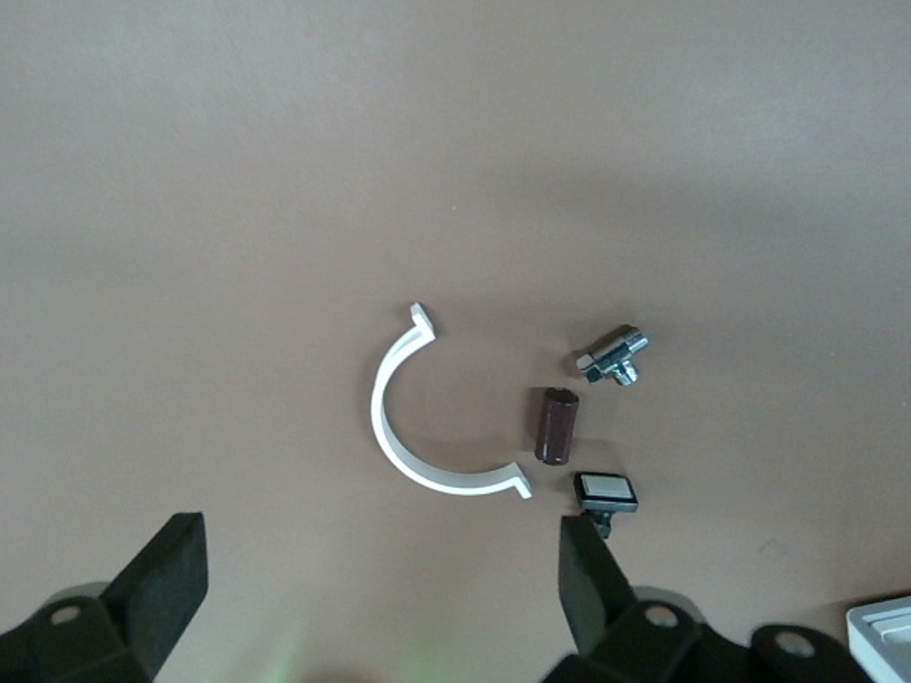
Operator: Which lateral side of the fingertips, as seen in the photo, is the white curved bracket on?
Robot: right
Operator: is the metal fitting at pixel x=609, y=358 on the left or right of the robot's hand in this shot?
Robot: right
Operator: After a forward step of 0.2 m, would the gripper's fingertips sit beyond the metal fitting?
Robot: No.
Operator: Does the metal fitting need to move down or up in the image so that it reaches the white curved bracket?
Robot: down
